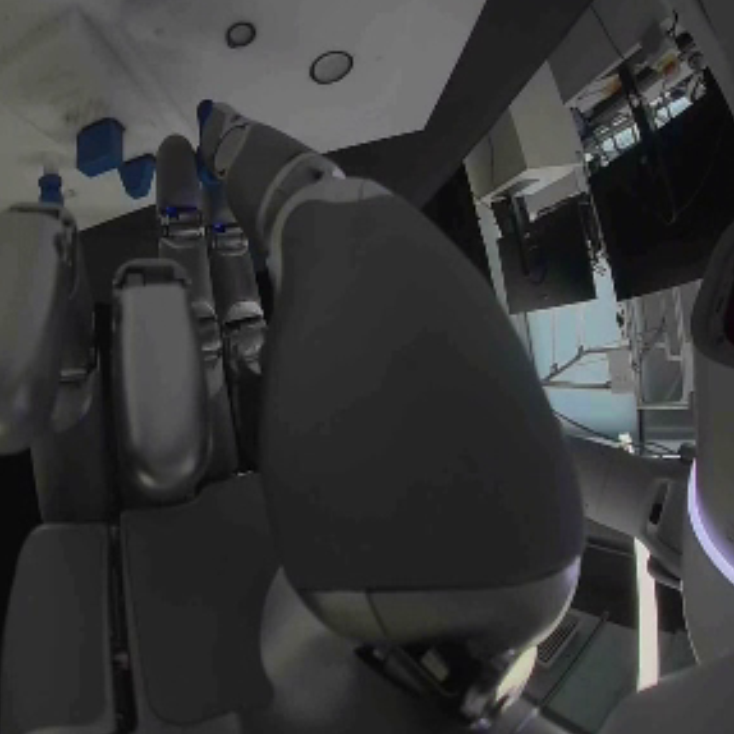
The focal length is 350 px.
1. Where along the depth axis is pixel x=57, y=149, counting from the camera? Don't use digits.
one hundred fourteen millimetres
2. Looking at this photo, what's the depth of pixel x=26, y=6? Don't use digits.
forty-five millimetres
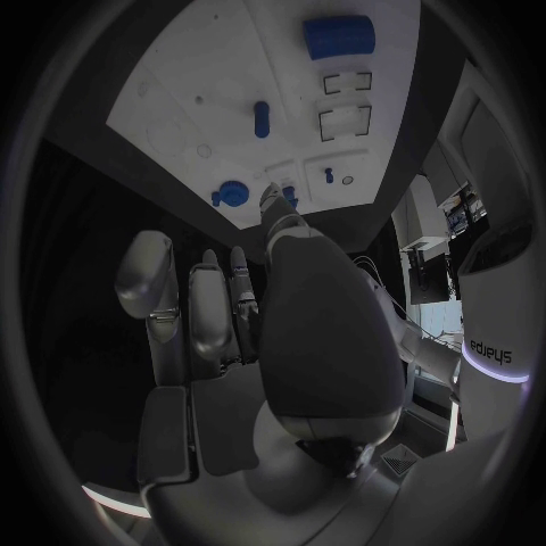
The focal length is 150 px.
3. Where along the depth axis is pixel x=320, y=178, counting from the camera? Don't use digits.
two hundred fifty-seven millimetres
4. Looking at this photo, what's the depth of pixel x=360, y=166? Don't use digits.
two hundred twenty-one millimetres
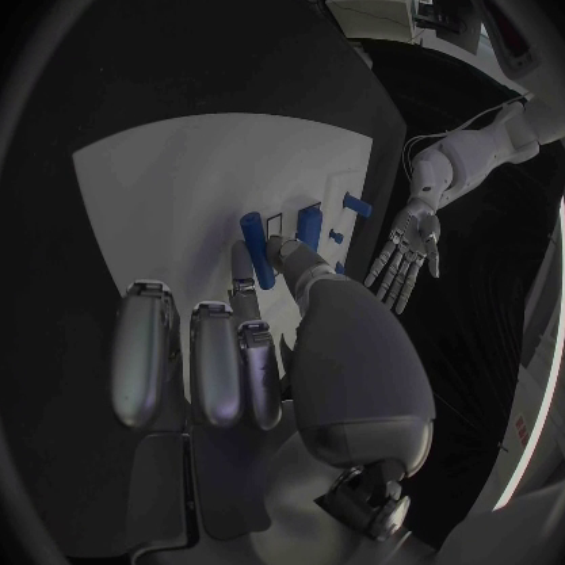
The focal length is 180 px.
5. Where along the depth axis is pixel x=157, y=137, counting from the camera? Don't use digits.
seventy-six millimetres
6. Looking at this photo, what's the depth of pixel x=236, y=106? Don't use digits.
one hundred two millimetres
